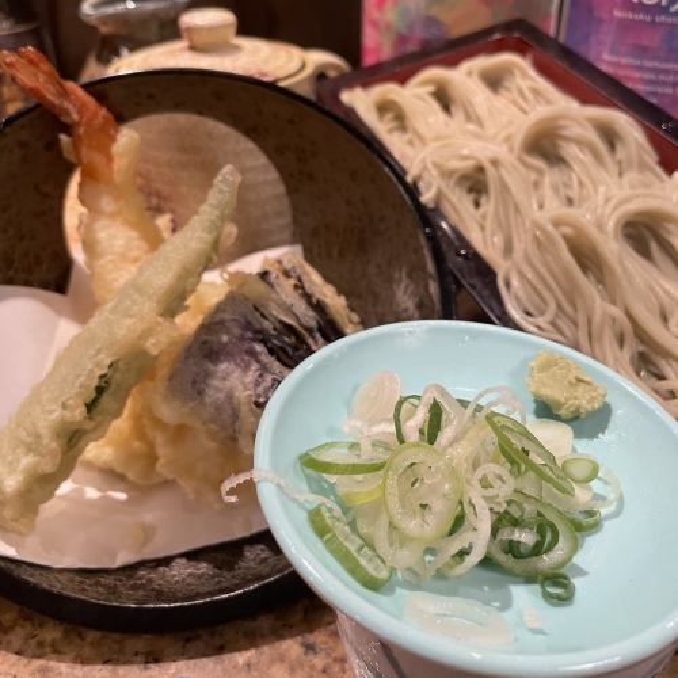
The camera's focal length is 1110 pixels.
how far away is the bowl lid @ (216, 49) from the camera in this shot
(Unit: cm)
Roughly 60 cm from the viewpoint.
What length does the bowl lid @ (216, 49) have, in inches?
It measures roughly 4 in.
